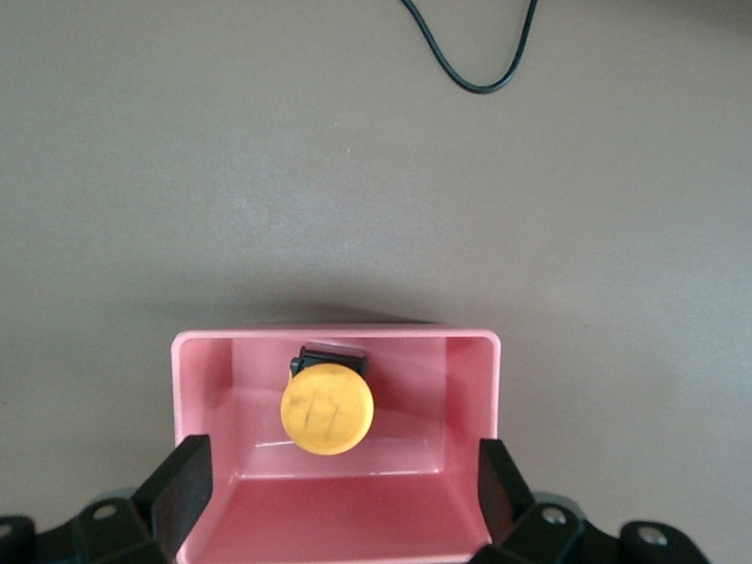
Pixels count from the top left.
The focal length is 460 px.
Input: Does the pink tray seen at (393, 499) lie closer than 300 mm to the tips of the claw?
Output: Yep
Input: How far ahead of the fingertips, along the gripper's axis, is the yellow button in mm? No need to be exact.
Output: 25
Input: How much should the hand move in the plane at right angles to the fingers to point right at the yellow button in mm? No need to be exact. Count right and down as positive.
Output: -10, -9
